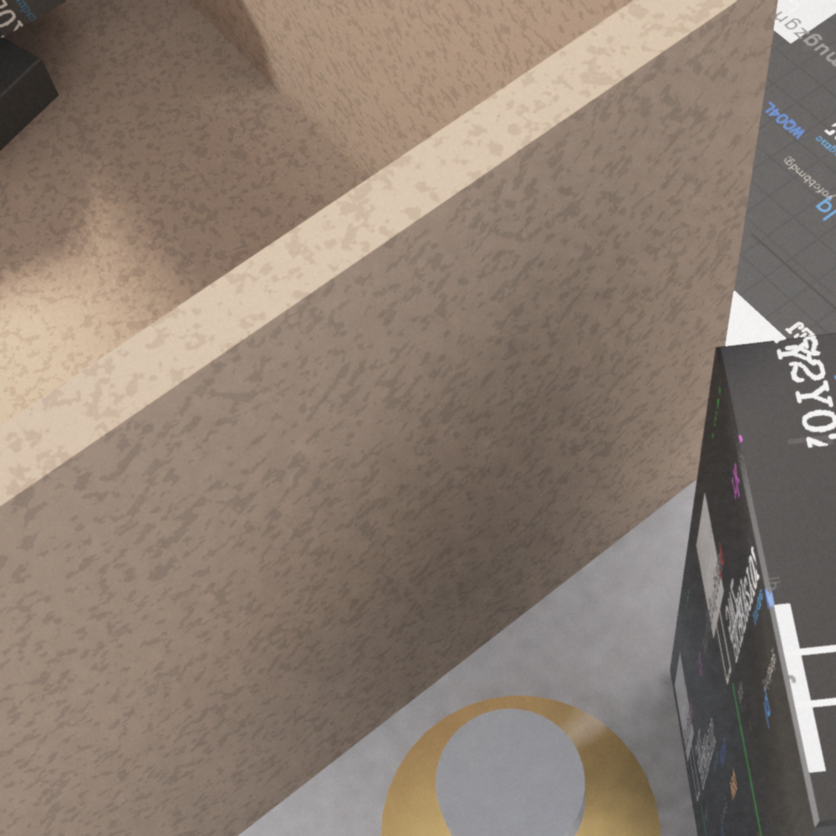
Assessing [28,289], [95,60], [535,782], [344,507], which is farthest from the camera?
[95,60]

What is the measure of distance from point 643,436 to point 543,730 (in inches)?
5.45

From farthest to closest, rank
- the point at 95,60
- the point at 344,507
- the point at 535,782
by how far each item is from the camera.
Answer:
the point at 95,60
the point at 344,507
the point at 535,782

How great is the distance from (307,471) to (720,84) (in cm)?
11.7

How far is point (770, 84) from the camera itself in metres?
1.375

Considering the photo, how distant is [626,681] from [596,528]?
1.88 inches

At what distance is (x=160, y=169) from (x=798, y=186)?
2.911ft

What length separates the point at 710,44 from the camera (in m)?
0.285

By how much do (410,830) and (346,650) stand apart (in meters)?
0.074

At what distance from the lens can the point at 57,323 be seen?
1.727 feet

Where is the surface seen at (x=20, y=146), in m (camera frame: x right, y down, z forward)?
(-0.157, -0.107, 0.569)

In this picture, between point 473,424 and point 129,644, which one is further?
point 473,424

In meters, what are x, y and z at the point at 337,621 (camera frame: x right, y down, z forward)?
(-0.021, 0.052, 0.367)

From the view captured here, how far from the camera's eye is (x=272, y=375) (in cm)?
26.8

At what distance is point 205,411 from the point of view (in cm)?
26.2

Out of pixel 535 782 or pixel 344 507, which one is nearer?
pixel 535 782

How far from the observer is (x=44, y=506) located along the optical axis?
25.1 cm

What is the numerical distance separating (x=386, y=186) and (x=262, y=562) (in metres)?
0.095

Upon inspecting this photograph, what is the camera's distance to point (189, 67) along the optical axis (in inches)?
22.83

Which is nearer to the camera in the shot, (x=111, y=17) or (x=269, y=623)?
(x=269, y=623)

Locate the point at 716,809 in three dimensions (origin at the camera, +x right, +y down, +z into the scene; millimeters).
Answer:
(75, 98, 363)

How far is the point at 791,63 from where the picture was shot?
1384 millimetres

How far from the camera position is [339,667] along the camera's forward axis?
1.280 feet
